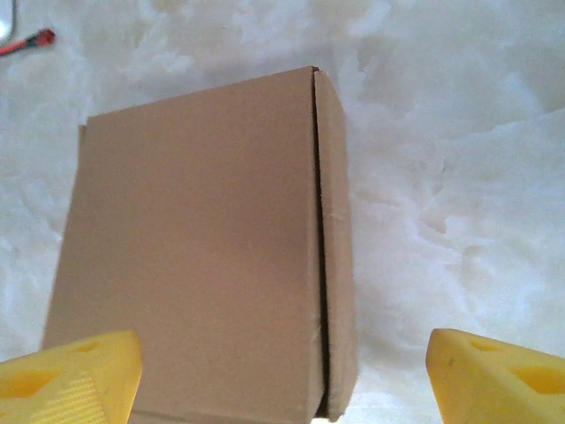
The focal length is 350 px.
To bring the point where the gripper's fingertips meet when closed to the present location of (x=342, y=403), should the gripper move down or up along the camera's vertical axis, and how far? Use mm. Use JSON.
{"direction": "down", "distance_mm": 42}

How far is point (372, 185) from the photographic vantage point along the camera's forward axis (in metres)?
0.194

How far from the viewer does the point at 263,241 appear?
14.4 cm

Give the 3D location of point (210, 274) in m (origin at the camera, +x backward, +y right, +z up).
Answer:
(-0.150, -0.031, -0.025)

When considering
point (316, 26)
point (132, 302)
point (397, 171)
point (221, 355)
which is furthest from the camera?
point (316, 26)

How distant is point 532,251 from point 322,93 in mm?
125

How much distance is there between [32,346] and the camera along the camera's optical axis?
286 millimetres

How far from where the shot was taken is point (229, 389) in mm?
135

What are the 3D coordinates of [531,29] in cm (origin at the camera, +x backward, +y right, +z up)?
(-17.0, 12.3, 9.2)

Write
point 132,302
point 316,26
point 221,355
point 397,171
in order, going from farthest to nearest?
1. point 316,26
2. point 397,171
3. point 132,302
4. point 221,355

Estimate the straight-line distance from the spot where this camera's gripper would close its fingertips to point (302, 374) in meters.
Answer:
0.041

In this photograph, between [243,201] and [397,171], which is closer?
[243,201]

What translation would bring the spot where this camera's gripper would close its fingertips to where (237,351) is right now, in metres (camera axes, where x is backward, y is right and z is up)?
(-0.044, -0.019, -0.018)

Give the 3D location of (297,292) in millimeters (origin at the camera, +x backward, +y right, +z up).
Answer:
(-135, 6, -30)

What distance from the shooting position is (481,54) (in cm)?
17.7

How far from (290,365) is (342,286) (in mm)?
45

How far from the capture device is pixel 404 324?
0.183 metres

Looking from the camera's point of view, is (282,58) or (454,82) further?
(282,58)

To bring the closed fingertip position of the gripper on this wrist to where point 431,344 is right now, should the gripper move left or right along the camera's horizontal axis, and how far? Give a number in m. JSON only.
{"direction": "right", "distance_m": 0.039}

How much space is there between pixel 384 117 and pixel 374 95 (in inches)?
0.55

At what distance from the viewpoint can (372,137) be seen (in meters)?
0.195

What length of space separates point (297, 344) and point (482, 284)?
10.3 centimetres

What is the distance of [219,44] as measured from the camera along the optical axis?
0.237 m

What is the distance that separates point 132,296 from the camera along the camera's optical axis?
0.537 feet

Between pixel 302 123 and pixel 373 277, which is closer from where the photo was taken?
pixel 302 123

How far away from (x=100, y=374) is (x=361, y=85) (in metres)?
0.187

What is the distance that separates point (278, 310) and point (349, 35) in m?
0.164
